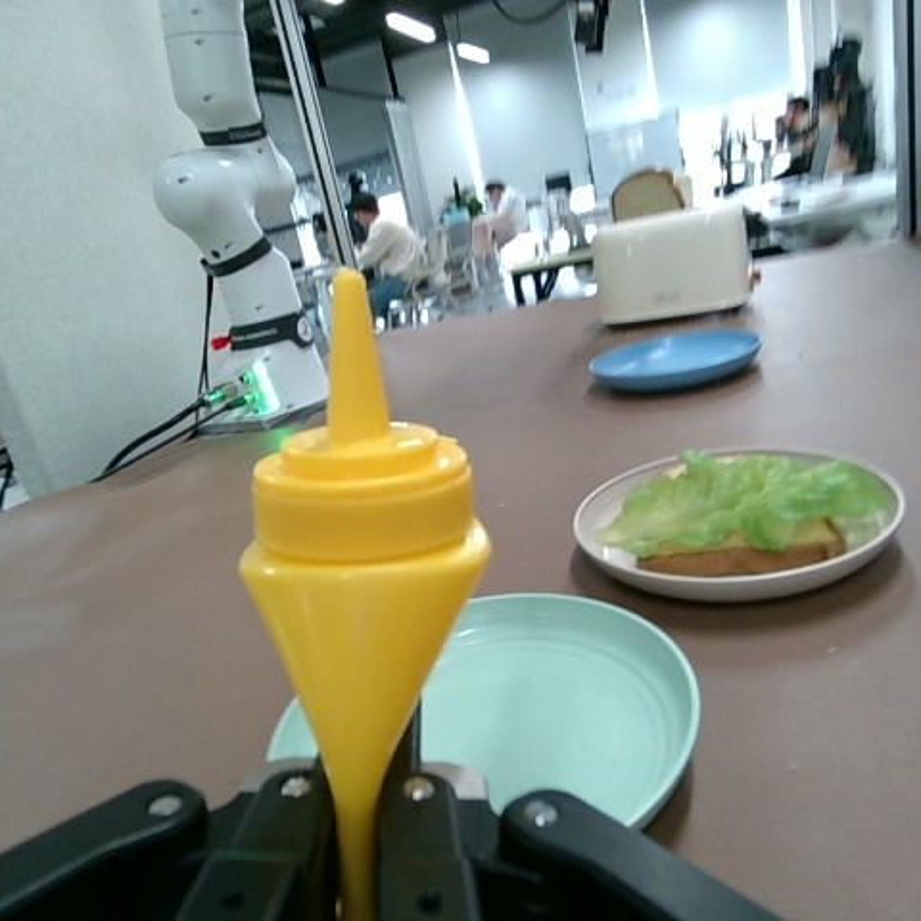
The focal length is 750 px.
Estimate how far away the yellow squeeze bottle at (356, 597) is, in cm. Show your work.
True span ≈ 3.7 cm
Opposite edges: (239, 560), (450, 627)
Apparent span = √((450 - 239)² + (627 - 560)²) = 221 px
Distance from the camera = focal length × true span / apparent span = 750 × 3.7 / 221 = 12.6 cm
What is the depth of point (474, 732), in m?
0.36
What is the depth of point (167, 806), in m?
0.11
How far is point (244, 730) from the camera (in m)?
0.41
